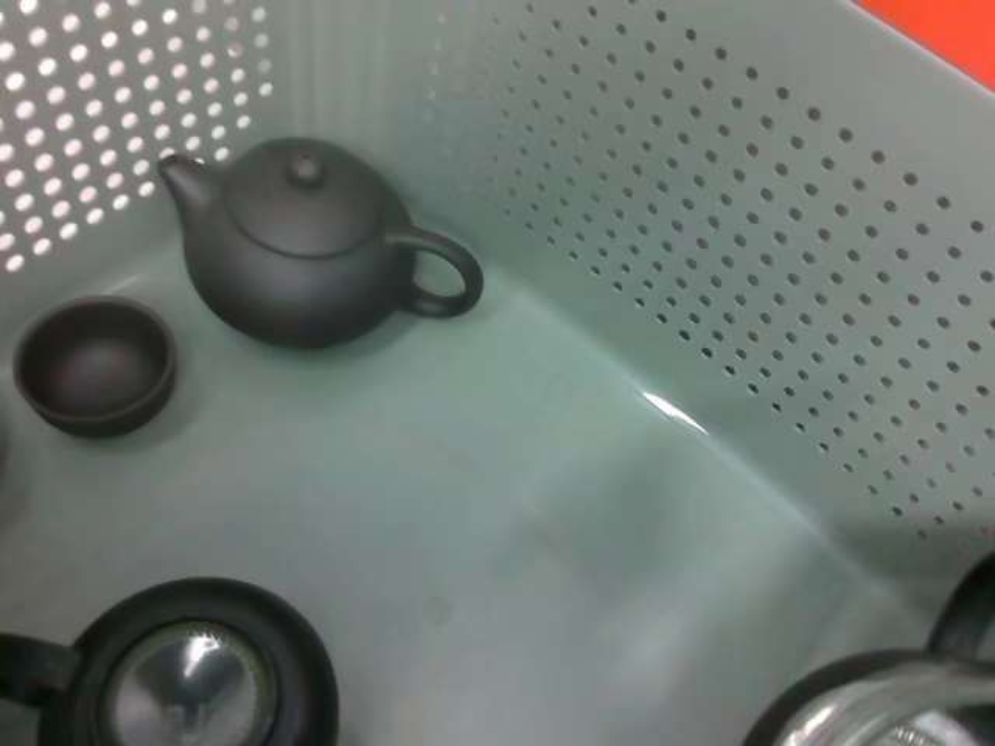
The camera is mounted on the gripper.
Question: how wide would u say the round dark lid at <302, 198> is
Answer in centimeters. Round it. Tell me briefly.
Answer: Probably around 5 centimeters.

